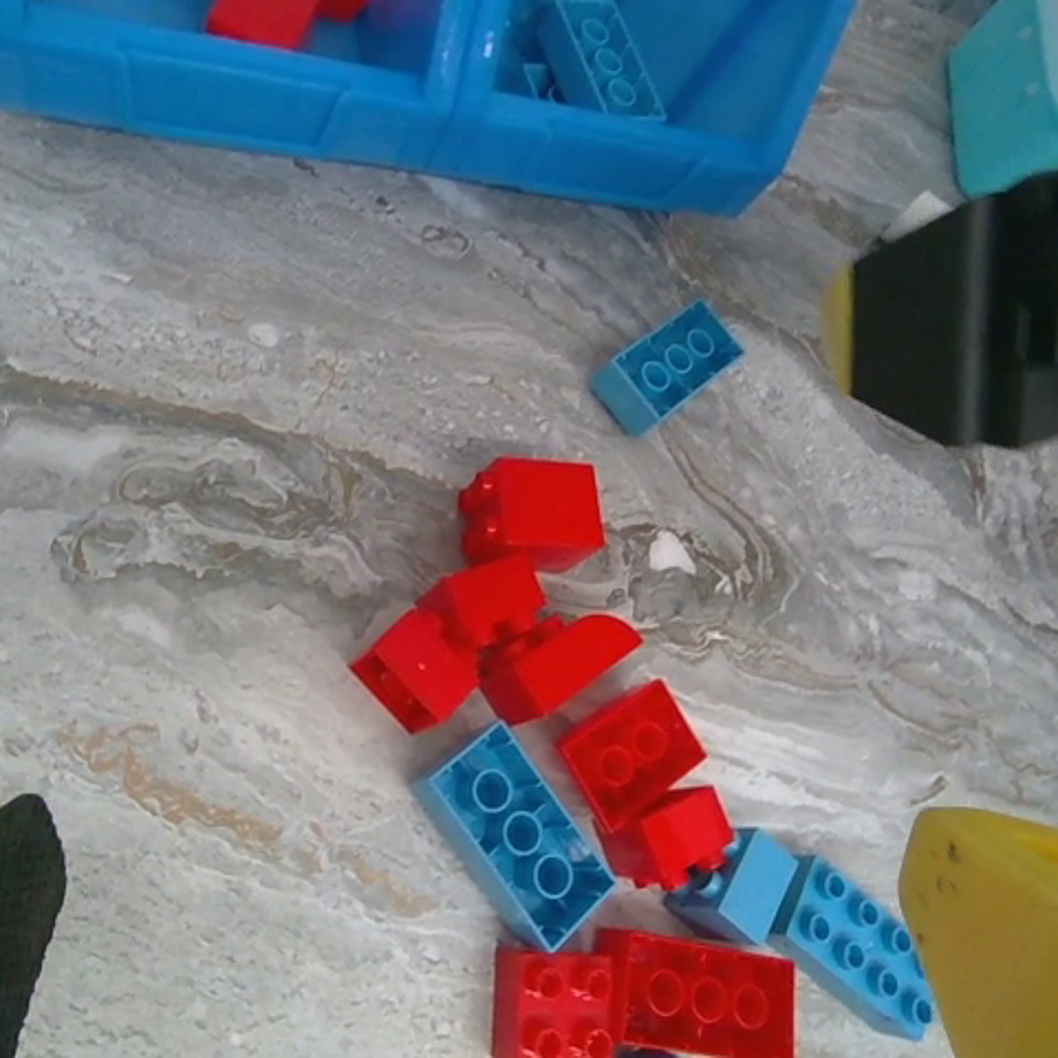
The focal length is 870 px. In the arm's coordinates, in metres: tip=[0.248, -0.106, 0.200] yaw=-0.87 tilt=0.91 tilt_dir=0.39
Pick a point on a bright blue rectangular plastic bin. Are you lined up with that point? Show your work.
Bright blue rectangular plastic bin: at (433, 87)
Going straight down, the gripper lands at: (241, 880)
Offset right in the image ≈ 0.031 m
Offset up in the image ≈ 0.260 m
Image right, in the arm's axes = (cos(yaw), sin(yaw)) = (cos(-0.87), sin(-0.87)) = (0.645, -0.764)
Image up, in the arm's axes = (-sin(yaw), cos(yaw)) = (0.764, 0.645)
Move = offset right * image right + offset up * image up = 0.031 * (0.645, -0.764) + 0.260 * (0.764, 0.645) = (0.219, 0.144) m
Target = tip + move = (0.248, -0.106) + (0.219, 0.144) = (0.467, 0.038) m
Distance to move = sqrt(0.219^2 + 0.144^2) = 0.262 m
Lined up (within 0.02 m)? 0.262 >= 0.02, so no
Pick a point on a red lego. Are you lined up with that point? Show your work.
Red lego: at (633, 748)
Going straight down, the gripper lands at: (241, 880)
Offset right in the image ≈ 0.123 m
Offset up in the image ≈ 0.043 m
Image right, in the arm's axes = (cos(yaw), sin(yaw)) = (cos(-0.87), sin(-0.87)) = (0.645, -0.764)
Image up, in the arm's axes = (-sin(yaw), cos(yaw)) = (0.764, 0.645)
Move = offset right * image right + offset up * image up = 0.123 * (0.645, -0.764) + 0.043 * (0.764, 0.645) = (0.112, -0.066) m
Target = tip + move = (0.248, -0.106) + (0.112, -0.066) = (0.360, -0.172) m
Distance to move = sqrt(0.112^2 + (-0.066)^2) = 0.130 m
Lined up (within 0.02 m)? 0.130 >= 0.02, so no
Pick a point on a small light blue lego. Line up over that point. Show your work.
Small light blue lego: at (486, 799)
Going straight down, the gripper lands at: (241, 880)
Offset right in the image ≈ 0.072 m
Offset up in the image ≈ 0.025 m
Image right, in the arm's axes = (cos(yaw), sin(yaw)) = (cos(-0.87), sin(-0.87)) = (0.645, -0.764)
Image up, in the arm's axes = (-sin(yaw), cos(yaw)) = (0.764, 0.645)
Move = offset right * image right + offset up * image up = 0.072 * (0.645, -0.764) + 0.025 * (0.764, 0.645) = (0.066, -0.039) m
Target = tip + move = (0.248, -0.106) + (0.066, -0.039) = (0.314, -0.145) m
Distance to move = sqrt(0.066^2 + (-0.039)^2) = 0.077 m
Already lined up (within 0.02 m)? 0.077 >= 0.02, so no
